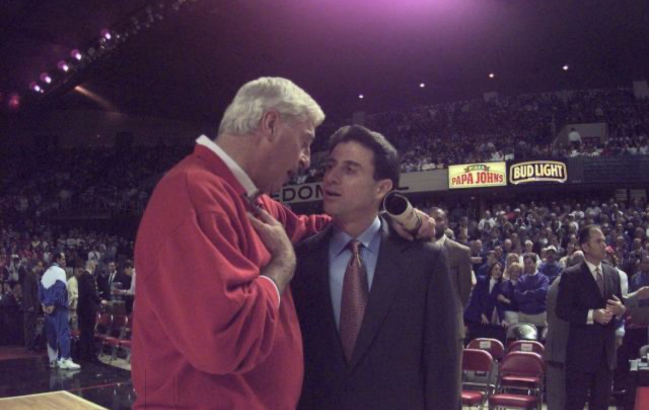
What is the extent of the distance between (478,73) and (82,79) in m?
15.0

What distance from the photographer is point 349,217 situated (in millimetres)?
2076

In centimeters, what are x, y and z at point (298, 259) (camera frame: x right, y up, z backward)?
(-8, -16, -203)

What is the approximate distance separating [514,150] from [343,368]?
2105cm

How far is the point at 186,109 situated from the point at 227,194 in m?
29.4

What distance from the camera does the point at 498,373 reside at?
6176 mm

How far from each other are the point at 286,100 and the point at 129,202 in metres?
25.0

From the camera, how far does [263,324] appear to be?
142cm

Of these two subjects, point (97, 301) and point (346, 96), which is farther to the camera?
point (346, 96)

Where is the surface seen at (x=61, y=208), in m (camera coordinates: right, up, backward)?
(-9.73, -0.13, -24.97)

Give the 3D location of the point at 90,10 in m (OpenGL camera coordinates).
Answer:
(-6.14, 5.12, -17.75)

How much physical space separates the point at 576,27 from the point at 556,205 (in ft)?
21.0

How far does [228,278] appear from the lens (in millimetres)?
1388

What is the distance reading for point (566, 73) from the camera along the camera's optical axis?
26.9m

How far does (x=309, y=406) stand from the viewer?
1.90 metres

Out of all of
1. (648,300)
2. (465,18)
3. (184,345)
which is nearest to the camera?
(184,345)

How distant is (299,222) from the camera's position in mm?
2260

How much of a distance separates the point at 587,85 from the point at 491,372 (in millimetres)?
24580

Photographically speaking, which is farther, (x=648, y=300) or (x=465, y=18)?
(x=465, y=18)

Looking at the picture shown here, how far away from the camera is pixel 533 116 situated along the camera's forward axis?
993 inches

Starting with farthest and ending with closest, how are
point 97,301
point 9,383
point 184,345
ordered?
point 97,301
point 9,383
point 184,345

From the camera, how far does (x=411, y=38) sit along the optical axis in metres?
22.2

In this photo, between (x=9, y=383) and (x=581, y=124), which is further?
(x=581, y=124)
